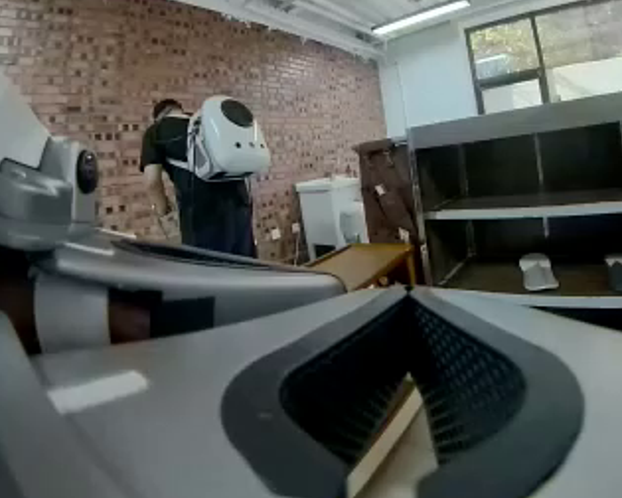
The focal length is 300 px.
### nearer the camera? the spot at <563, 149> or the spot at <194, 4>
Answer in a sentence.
It looks like the spot at <563, 149> is nearer.

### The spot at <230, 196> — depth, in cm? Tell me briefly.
154 cm.

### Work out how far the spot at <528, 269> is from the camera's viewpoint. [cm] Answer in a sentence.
It's about 94 cm away.

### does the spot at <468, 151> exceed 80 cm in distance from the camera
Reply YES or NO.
YES.

